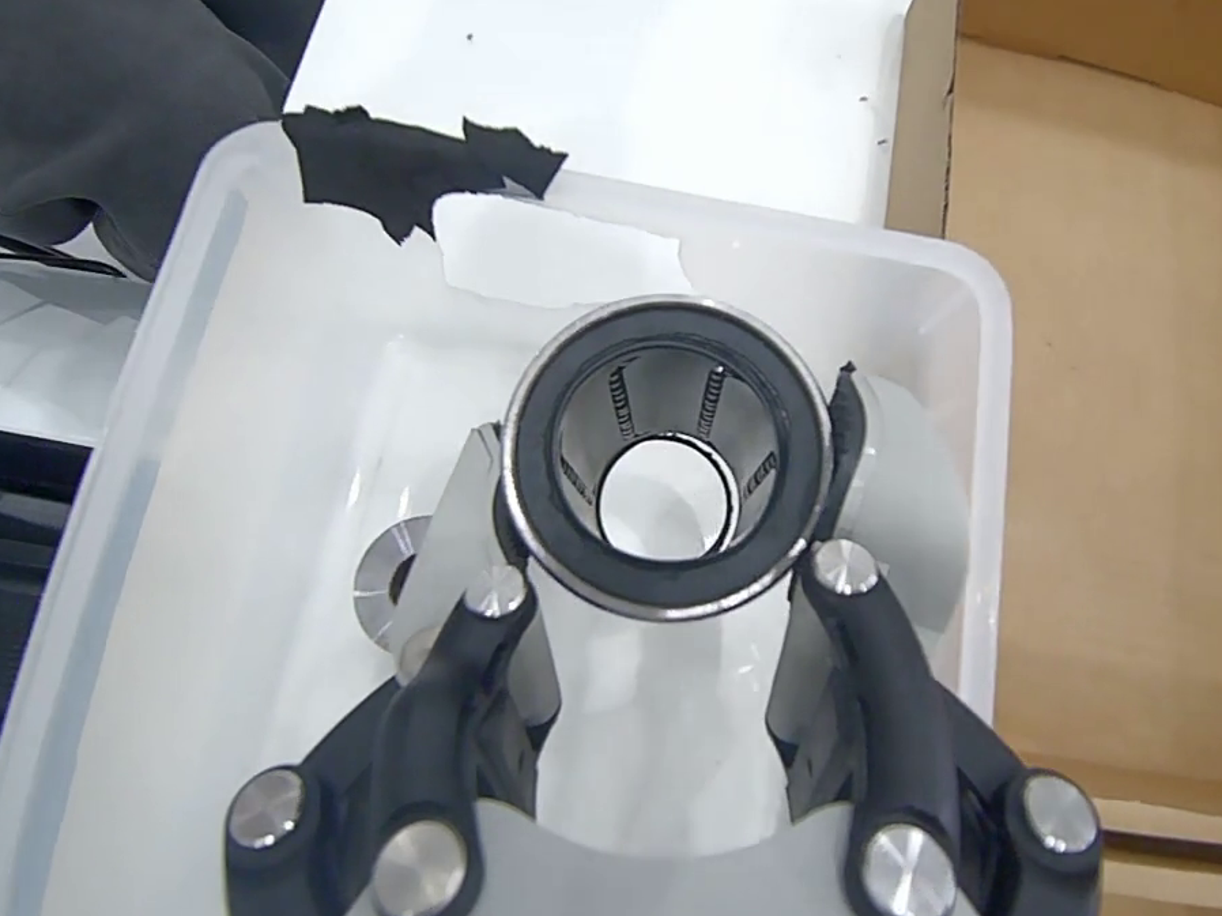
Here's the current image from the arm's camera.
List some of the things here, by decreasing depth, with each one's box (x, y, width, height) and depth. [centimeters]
metal ring: [354, 516, 77, 135]; 17.5 cm
black tape: [282, 106, 284, 138]; 15.8 cm

